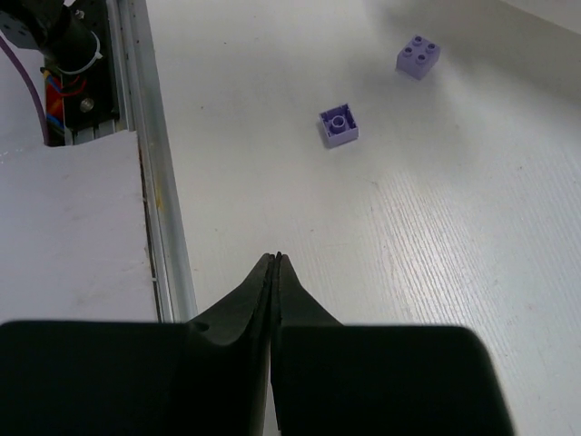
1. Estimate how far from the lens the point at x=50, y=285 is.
39.5 centimeters
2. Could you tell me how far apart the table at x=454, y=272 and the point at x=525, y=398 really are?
11.2 centimeters
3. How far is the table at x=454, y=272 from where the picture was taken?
32.3 centimeters
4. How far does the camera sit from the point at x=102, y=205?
40.9 centimeters
